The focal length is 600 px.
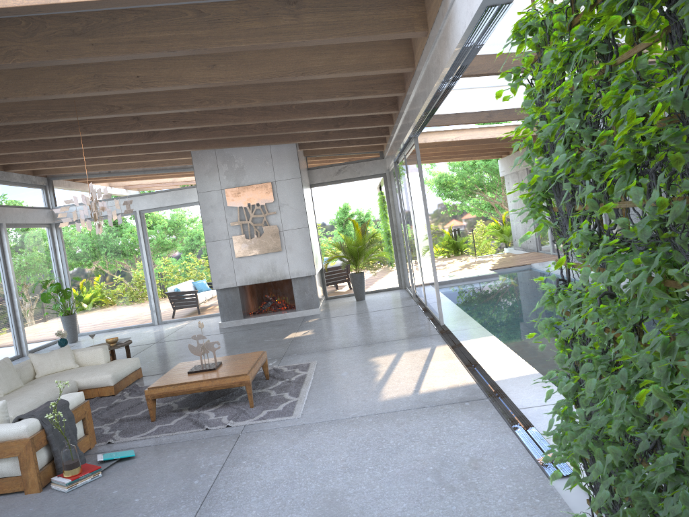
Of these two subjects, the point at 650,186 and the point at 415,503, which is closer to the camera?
the point at 650,186

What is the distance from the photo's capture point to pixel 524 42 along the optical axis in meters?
2.39

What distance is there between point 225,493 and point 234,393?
2.57m

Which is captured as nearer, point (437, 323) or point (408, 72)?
point (408, 72)

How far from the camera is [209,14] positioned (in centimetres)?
501

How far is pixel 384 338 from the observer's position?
27.4 ft

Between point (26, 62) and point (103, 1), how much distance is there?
1650 mm

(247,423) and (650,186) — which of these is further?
(247,423)

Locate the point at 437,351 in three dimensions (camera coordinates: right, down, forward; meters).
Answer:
(1.11, 1.10, 7.11)

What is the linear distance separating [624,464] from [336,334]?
719 centimetres

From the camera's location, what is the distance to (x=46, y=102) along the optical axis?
7.43 meters

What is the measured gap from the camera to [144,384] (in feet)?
25.3

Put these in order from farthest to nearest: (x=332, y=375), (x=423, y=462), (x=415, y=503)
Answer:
(x=332, y=375) → (x=423, y=462) → (x=415, y=503)

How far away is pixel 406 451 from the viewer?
13.8 ft

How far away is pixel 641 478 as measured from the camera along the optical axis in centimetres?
198

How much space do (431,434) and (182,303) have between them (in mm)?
10435

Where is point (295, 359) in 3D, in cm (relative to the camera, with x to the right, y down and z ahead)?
(-64, 133, 781)

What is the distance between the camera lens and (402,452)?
13.8 feet

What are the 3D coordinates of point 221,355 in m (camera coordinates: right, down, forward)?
(-1.85, 1.44, 8.92)

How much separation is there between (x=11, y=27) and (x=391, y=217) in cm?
949

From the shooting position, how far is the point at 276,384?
6609mm

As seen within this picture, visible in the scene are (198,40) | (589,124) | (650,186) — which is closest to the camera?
(650,186)

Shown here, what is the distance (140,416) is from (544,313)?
225 inches
